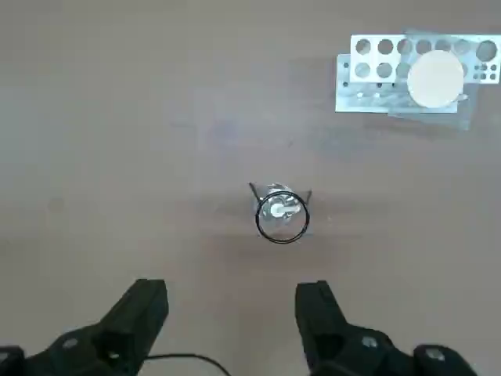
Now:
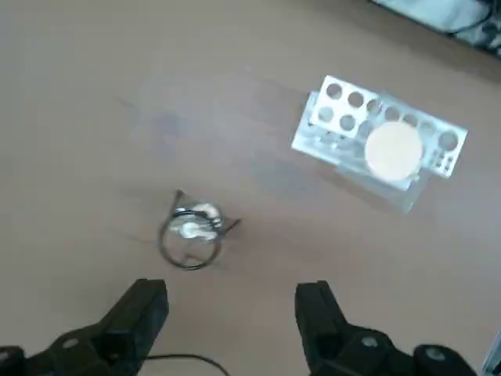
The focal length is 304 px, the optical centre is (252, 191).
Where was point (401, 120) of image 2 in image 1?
[434, 48]
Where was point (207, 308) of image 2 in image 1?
[308, 275]
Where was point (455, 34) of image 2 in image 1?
out of view
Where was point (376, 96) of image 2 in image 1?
[403, 37]
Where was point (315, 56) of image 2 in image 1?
[331, 23]
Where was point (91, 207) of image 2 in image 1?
[187, 221]
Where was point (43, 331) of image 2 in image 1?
[183, 332]
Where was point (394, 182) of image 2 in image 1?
[445, 108]
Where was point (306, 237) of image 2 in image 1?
[376, 186]
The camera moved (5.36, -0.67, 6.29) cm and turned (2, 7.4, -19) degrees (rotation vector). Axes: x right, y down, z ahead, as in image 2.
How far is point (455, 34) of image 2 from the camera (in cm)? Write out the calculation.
Match in image 1: out of view, so can't triangulate
Estimated depth ≈ 51.3 cm
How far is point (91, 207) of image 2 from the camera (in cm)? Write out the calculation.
Match in image 1: (187, 221)
Lens distortion: small
With the camera's turn undone = (187, 221) rotated by (-2, -7.4, 19) degrees = (137, 203)
Disparity in x = 137 − 91 = 46 px
Pixels from centre = 137 − 252 = -115 px
Depth = (focal length × move right − pixels from centre × move ahead) ÷ disparity = (304 × 5.36 − (-115) × 6.29) ÷ 46 = (1629.44 − (-723.35)) ÷ 46 = 2352.79 ÷ 46 = 51.1 cm
